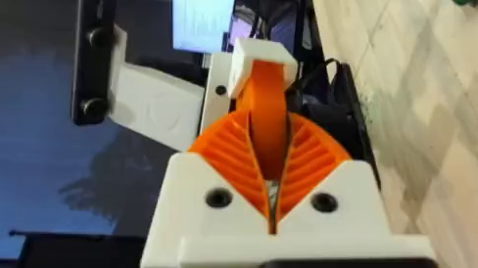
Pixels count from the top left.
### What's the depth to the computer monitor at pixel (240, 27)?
1.752 m

